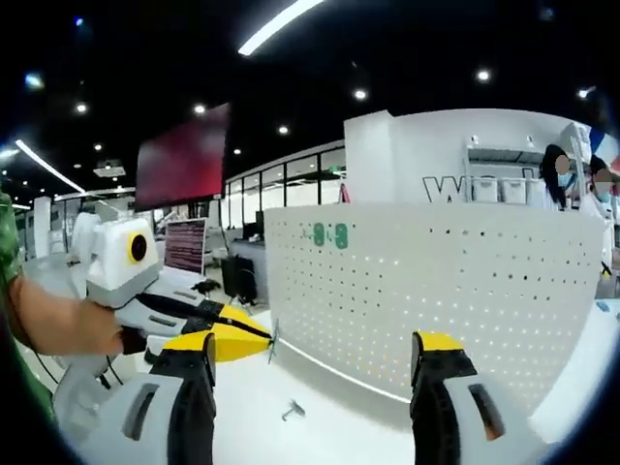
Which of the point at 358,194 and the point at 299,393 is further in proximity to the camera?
the point at 358,194

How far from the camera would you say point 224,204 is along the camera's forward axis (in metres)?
5.58

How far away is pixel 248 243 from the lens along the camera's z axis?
2.68 metres

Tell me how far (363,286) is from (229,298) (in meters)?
2.71

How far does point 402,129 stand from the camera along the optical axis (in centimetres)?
240.1

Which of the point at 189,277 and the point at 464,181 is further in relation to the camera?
the point at 464,181

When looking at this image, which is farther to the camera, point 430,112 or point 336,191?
point 336,191

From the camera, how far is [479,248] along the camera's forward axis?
0.669 feet

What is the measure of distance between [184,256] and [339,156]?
353.0cm

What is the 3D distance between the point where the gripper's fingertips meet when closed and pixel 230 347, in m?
0.08

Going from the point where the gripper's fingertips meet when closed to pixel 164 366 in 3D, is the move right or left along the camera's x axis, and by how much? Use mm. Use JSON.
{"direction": "left", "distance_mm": 75}

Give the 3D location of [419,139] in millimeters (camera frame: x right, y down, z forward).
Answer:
(1443, -1352, 2261)

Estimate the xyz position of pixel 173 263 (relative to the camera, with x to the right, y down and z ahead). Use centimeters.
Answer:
(-65.1, 10.8, 79.4)

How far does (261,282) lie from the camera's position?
8.242 ft

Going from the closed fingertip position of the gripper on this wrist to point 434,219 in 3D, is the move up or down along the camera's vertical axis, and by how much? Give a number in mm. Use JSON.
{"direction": "up", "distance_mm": 83}

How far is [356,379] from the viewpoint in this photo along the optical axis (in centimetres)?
36.2

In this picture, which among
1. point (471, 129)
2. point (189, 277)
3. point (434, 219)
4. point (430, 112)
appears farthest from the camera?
point (430, 112)

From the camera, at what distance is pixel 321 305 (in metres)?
0.41

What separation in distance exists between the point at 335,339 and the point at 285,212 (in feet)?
0.99

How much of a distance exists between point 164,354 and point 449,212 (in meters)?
0.32

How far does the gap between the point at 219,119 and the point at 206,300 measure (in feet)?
2.20

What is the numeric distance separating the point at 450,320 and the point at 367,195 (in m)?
2.58

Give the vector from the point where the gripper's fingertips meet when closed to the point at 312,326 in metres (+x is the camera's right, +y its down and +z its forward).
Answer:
(-0.013, 0.143, 0.310)

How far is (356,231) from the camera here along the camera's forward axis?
338mm

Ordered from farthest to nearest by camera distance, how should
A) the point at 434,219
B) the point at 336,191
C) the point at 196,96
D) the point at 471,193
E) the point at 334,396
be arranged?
1. the point at 336,191
2. the point at 196,96
3. the point at 471,193
4. the point at 334,396
5. the point at 434,219

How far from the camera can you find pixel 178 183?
63.5cm

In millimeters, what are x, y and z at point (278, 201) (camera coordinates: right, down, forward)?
(-839, -917, 4857)
